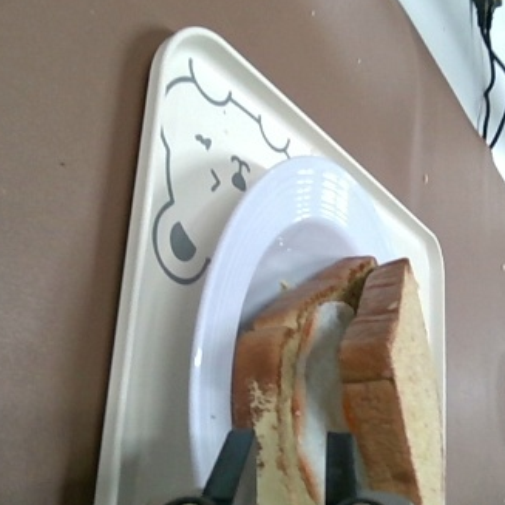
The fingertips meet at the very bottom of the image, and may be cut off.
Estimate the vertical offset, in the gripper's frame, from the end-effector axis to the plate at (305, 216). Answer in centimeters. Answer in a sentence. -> The gripper's vertical error to the plate at (305, 216), expressed in its own frame, is 7 centimeters up.
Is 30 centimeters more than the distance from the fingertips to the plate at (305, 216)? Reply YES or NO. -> YES
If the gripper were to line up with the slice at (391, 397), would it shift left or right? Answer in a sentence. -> To grasp the slice at (391, 397), the jaws have to slide right.
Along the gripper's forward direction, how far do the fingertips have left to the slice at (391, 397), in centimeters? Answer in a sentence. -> To be level with the slice at (391, 397), the gripper must still advance 5 centimeters.
